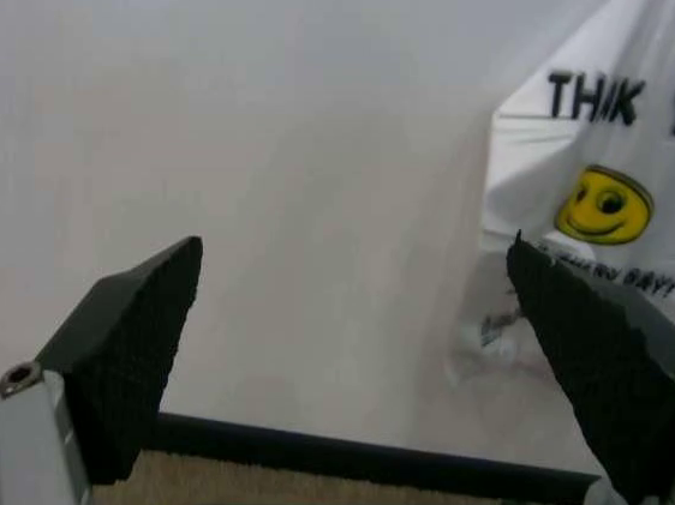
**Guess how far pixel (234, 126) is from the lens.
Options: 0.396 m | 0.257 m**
0.396 m

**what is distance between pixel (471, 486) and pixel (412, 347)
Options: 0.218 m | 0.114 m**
0.218 m

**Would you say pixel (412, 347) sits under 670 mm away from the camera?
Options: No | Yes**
Yes

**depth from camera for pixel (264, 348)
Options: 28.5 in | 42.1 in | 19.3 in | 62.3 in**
19.3 in

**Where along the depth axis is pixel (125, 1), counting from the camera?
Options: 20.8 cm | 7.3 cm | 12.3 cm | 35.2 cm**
35.2 cm

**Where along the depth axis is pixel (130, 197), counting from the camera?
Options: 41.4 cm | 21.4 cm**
41.4 cm

